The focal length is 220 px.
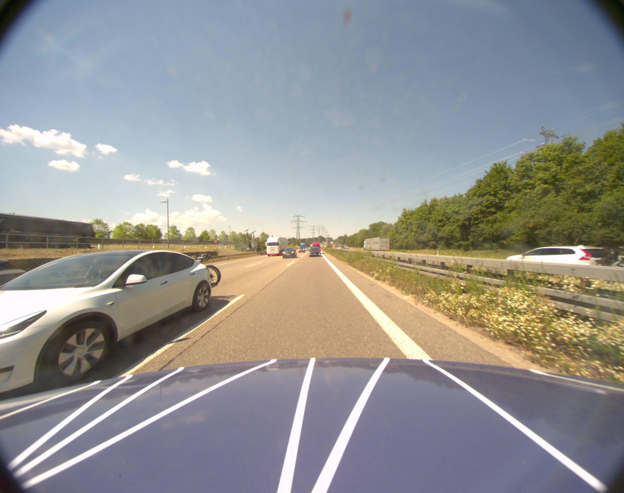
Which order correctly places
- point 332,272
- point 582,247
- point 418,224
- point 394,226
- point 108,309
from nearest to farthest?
point 108,309, point 332,272, point 582,247, point 418,224, point 394,226

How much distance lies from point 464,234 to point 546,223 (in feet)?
45.0

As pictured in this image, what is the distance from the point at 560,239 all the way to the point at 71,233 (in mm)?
49825

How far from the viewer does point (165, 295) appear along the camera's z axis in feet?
14.0

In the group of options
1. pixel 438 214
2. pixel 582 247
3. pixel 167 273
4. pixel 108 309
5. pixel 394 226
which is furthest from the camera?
pixel 394 226

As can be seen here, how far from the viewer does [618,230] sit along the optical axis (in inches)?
753

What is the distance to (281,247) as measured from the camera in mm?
45629

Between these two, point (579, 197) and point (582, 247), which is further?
point (579, 197)

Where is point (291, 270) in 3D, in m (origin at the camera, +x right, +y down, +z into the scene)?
(-1.53, 1.56, 15.73)

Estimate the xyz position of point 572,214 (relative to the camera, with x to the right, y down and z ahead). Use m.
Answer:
(27.10, -3.61, 22.87)

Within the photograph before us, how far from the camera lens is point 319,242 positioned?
2006 inches

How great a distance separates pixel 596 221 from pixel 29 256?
44.8m

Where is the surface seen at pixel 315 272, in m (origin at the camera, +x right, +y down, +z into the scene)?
(0.17, 1.53, 14.21)

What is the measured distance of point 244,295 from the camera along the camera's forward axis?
25.8 ft

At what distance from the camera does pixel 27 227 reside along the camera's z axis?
18.9 m

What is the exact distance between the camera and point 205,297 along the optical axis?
5.77 m

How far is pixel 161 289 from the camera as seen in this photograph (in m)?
4.23

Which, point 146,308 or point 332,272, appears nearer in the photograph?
point 146,308

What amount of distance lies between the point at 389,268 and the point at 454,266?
331cm

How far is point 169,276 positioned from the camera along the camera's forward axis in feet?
15.0

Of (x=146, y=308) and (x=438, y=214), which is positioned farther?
(x=438, y=214)

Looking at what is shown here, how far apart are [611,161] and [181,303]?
1590 inches

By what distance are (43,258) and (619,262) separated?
29.4 metres
